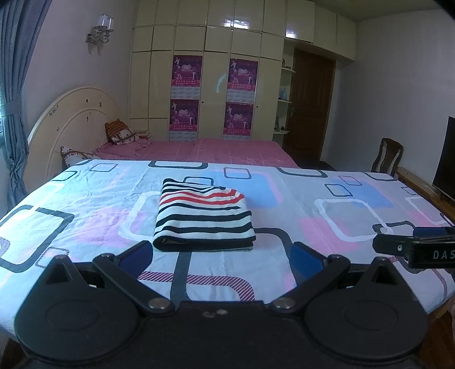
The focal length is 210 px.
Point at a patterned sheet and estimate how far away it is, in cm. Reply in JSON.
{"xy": [85, 210], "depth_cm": 47.0}
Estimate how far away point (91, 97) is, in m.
1.39
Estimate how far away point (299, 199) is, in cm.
64.5
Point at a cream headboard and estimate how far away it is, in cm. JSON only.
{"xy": [74, 125], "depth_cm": 121.1}
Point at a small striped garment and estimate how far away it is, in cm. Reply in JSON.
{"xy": [203, 217], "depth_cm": 43.9}
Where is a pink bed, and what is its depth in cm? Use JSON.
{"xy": [199, 150], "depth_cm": 182.5}
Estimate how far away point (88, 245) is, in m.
0.36
